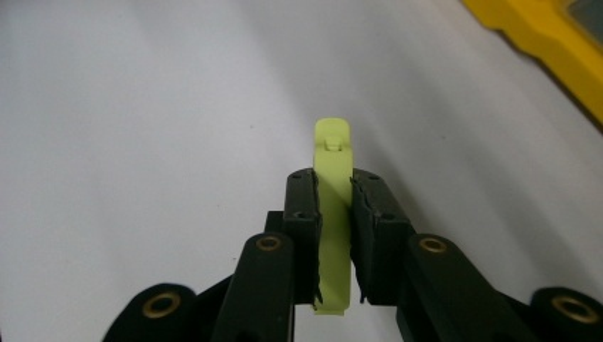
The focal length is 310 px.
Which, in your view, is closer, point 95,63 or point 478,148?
point 478,148

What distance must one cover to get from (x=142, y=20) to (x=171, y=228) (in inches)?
5.81

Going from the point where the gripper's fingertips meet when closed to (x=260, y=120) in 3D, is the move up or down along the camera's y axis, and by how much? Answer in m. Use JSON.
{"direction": "up", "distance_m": 0.036}

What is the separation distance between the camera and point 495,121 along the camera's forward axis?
159 mm

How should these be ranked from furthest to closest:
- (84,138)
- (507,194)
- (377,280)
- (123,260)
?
(84,138) > (123,260) > (507,194) > (377,280)

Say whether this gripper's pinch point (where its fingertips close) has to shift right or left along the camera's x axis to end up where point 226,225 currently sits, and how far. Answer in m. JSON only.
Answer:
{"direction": "left", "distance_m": 0.049}

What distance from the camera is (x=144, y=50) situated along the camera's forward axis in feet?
0.68

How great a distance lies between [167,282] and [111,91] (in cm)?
12.9

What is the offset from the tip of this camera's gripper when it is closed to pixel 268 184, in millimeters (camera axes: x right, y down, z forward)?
(-27, 1, 56)

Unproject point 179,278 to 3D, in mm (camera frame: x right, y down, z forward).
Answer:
(-64, 57, 162)

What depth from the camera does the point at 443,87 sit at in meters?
0.17

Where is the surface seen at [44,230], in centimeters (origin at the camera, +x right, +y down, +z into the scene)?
(-15.2, 3.5, 18.2)

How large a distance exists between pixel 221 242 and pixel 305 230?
10.5cm

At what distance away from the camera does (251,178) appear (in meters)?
0.17

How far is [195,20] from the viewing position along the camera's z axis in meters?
0.21

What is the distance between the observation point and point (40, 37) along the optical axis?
22.3 cm

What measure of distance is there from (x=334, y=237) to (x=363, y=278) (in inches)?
0.58

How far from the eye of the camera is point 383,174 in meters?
0.16

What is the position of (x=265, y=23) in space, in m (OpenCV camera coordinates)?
(-0.023, -0.094, 0.197)

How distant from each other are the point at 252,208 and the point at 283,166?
0.094 feet

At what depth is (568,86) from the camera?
0.15 meters

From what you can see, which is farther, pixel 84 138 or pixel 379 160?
pixel 84 138

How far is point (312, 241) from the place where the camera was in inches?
2.81

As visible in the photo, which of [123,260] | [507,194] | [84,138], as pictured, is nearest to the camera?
[507,194]

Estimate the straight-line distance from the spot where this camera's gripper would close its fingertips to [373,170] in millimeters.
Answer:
58

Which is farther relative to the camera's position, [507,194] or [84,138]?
[84,138]

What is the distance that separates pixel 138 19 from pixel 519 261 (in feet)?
0.88
